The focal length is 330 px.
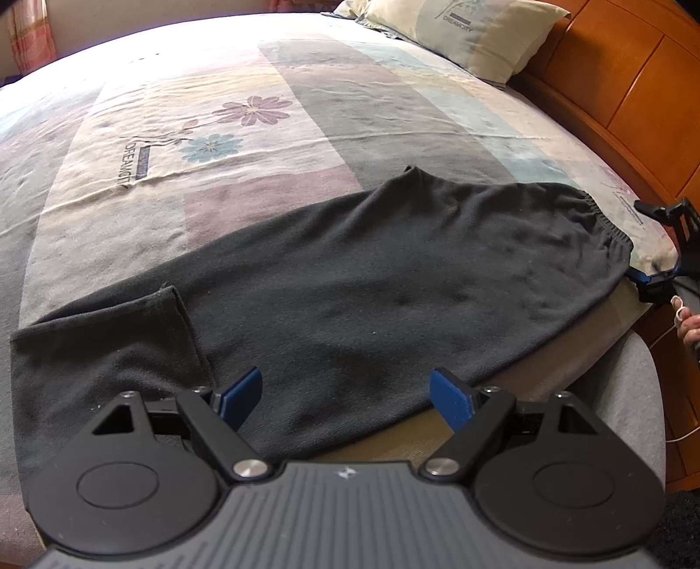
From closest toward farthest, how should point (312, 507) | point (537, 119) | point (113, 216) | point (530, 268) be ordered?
1. point (312, 507)
2. point (113, 216)
3. point (530, 268)
4. point (537, 119)

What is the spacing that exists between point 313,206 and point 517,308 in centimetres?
18.9

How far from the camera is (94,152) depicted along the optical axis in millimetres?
286

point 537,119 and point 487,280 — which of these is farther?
point 537,119

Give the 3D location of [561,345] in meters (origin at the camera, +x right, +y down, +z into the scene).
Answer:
(0.190, 0.044, 0.241)

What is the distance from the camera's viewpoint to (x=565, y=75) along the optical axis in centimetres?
58.8

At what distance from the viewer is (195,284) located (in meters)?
0.202

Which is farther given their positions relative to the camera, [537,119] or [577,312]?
[537,119]

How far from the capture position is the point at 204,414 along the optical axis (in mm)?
81

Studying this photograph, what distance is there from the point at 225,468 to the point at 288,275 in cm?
16.8

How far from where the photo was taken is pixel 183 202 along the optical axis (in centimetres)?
26.1

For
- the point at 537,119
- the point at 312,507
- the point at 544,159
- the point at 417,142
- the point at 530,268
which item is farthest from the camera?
the point at 537,119

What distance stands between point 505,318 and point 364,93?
417 mm

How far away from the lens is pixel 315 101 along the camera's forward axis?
40.9cm

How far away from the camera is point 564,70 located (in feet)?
1.913

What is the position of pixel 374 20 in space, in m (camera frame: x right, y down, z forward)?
(0.104, -1.021, 0.885)

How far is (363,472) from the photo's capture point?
2.38 inches

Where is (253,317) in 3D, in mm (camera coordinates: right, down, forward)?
(-58, 14, 199)

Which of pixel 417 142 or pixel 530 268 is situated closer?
pixel 530 268

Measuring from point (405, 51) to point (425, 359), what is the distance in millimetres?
888

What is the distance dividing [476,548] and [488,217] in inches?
12.61

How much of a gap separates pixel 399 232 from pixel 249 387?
0.189 metres

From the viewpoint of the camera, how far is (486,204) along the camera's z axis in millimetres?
314
